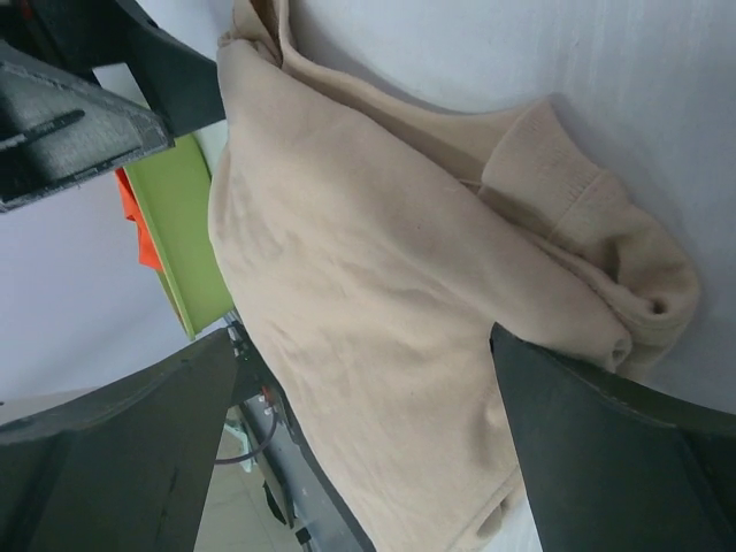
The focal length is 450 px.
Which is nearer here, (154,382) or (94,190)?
(154,382)

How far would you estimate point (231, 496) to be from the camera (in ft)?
9.346

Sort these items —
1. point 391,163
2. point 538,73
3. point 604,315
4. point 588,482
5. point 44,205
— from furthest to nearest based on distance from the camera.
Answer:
point 44,205
point 391,163
point 538,73
point 604,315
point 588,482

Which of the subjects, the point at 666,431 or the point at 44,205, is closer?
the point at 666,431

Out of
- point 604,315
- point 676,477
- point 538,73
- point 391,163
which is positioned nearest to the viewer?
point 676,477

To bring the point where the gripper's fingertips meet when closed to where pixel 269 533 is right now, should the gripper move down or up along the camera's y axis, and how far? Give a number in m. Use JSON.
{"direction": "down", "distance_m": 1.493}

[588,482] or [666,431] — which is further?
[588,482]

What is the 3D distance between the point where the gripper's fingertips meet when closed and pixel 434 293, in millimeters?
34

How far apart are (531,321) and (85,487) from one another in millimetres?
105

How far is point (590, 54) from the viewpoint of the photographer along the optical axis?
12.0cm

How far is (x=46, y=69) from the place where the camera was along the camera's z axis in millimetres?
190

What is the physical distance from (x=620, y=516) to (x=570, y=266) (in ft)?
0.221

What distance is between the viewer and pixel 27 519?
0.198 ft

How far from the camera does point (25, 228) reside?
2.313 feet

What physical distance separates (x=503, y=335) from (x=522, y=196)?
0.043 metres

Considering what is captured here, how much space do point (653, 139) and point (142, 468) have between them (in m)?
0.142

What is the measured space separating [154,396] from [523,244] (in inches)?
4.02

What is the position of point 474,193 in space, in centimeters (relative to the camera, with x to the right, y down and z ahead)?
(3.7, -2.9, 15.4)

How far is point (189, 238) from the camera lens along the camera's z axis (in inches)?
18.75

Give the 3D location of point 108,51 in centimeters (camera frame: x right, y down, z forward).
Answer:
(-14.9, -13.2, 25.8)

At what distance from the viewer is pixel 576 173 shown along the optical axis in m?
0.122

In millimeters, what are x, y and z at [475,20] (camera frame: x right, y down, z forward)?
(36, -85, 147)

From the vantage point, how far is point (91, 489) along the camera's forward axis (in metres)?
0.072

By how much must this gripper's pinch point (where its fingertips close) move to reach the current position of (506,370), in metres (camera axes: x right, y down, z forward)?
(0.045, 0.011, -0.012)

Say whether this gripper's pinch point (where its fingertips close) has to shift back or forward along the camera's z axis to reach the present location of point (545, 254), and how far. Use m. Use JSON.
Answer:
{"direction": "back", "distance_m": 0.022}

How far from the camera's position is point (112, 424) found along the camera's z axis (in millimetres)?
78

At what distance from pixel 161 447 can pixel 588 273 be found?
0.114 m
